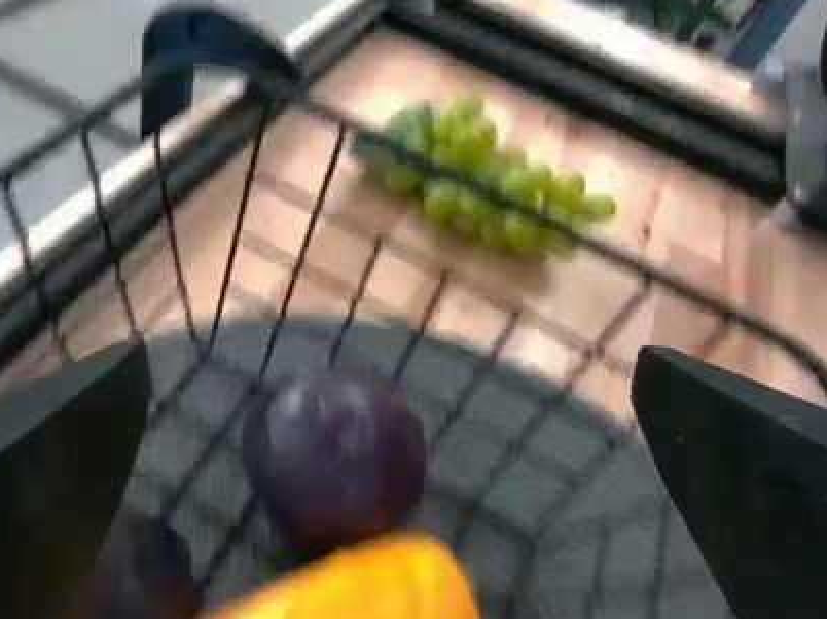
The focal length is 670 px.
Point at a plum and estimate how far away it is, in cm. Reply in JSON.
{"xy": [334, 451], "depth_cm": 20.2}
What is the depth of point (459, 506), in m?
0.263
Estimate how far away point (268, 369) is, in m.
0.286
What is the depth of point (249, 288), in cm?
31.8
